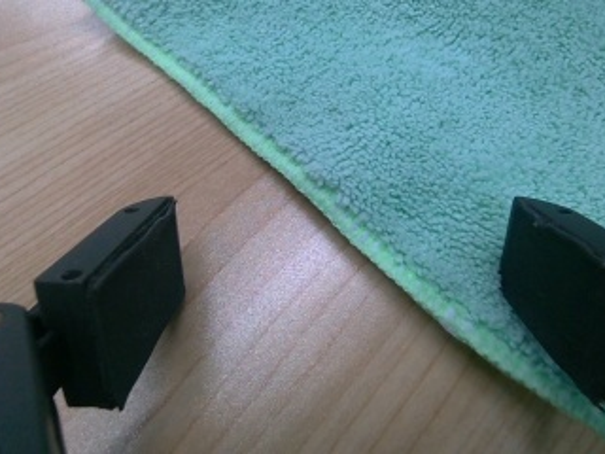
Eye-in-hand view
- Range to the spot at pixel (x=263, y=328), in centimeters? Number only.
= 9.8
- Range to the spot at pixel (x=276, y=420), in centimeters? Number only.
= 8.9
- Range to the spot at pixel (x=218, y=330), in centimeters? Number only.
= 9.8
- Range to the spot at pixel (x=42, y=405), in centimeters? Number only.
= 4.9
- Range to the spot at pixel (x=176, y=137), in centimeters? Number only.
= 12.2
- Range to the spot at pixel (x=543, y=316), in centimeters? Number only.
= 7.6
